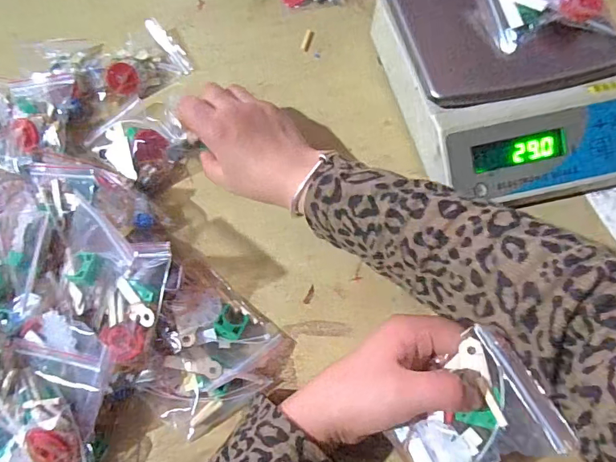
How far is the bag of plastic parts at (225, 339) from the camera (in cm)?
35.6
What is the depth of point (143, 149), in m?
0.416
